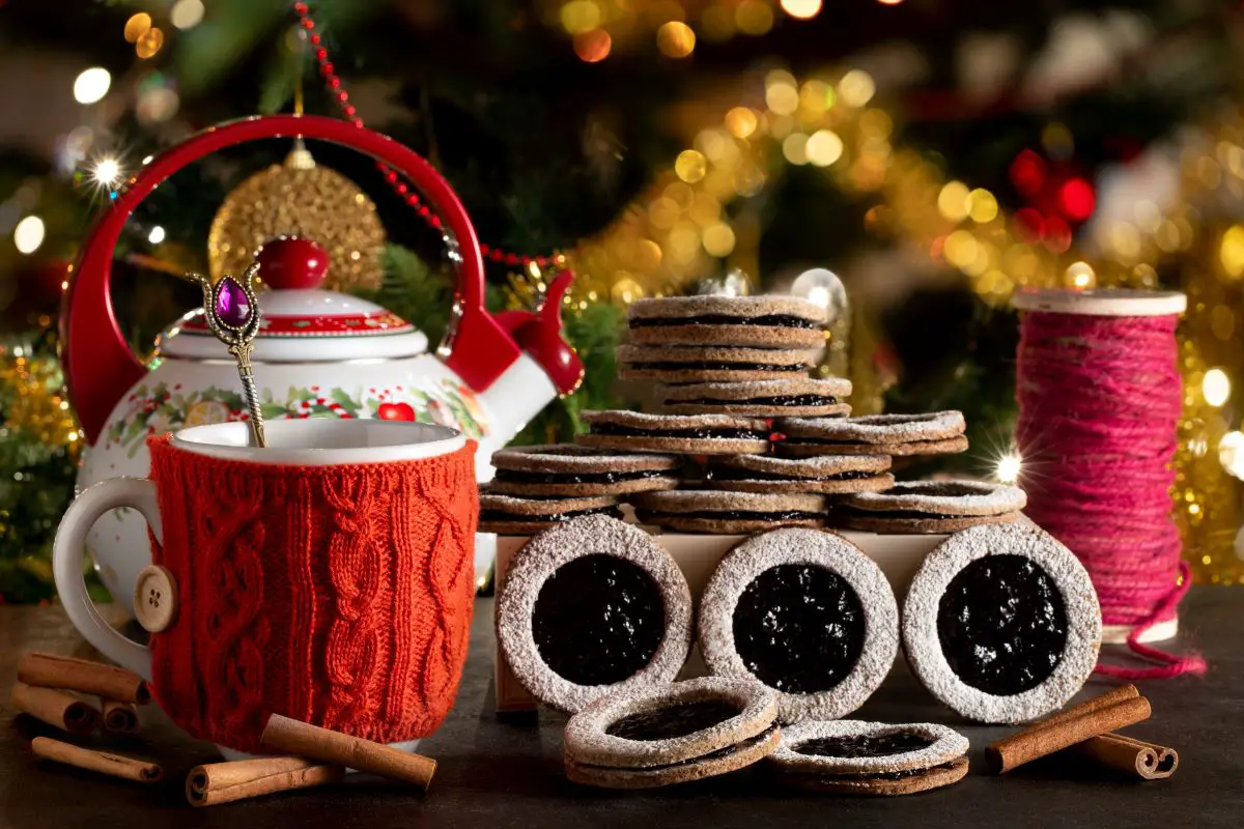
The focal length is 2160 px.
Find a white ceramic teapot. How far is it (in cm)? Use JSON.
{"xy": [297, 343], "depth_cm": 91.9}
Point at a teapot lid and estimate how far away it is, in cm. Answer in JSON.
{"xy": [304, 316], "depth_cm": 92.8}
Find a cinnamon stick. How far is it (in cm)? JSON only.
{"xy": [346, 751], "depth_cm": 73.9}
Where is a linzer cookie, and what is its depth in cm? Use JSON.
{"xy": [671, 734], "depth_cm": 75.1}
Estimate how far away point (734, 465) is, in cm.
84.5
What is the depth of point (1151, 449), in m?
0.955
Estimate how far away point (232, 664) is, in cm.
74.2
